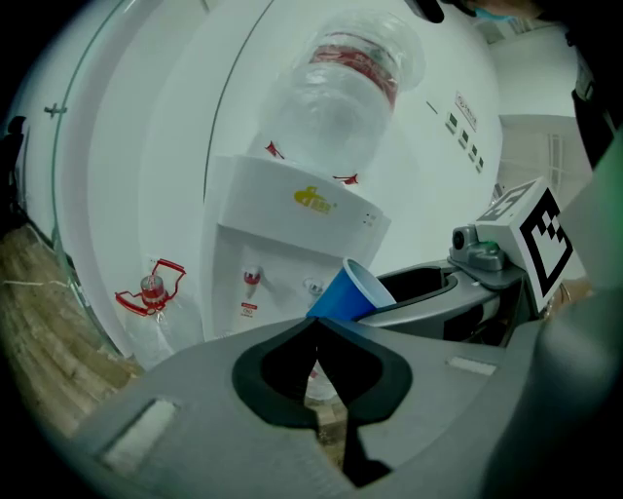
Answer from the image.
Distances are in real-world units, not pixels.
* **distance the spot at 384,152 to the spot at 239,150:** 474 mm
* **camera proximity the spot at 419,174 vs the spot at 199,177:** the spot at 199,177
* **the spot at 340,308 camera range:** 107 mm
